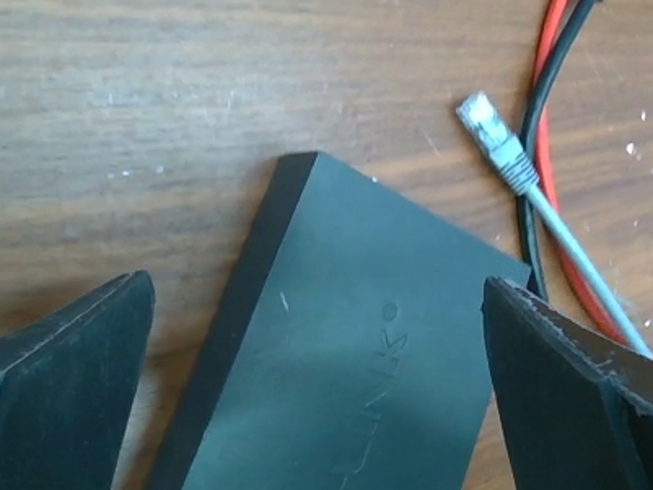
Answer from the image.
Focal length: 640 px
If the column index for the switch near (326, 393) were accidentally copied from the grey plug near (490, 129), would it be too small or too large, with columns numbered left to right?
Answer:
too large
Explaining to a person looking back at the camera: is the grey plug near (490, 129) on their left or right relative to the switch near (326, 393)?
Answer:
left
